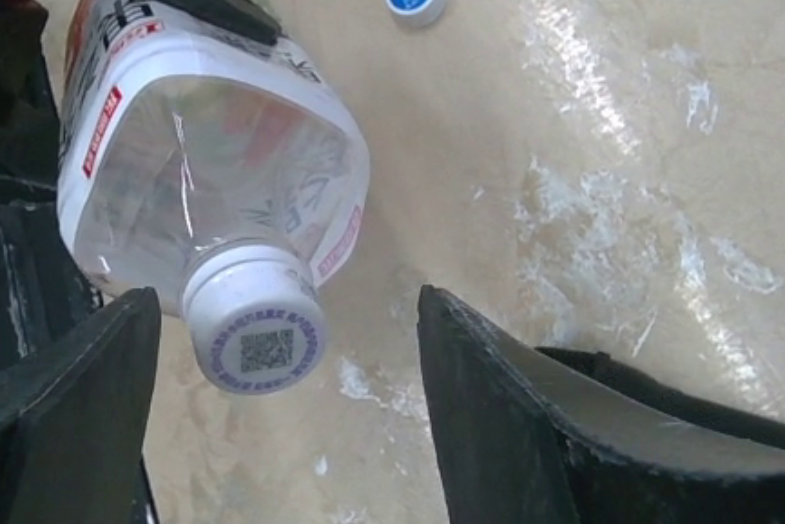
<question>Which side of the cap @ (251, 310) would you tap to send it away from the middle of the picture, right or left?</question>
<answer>Right.</answer>
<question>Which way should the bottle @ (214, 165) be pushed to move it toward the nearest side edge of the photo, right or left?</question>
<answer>Left.</answer>
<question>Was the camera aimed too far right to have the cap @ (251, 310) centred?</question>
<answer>Yes.</answer>
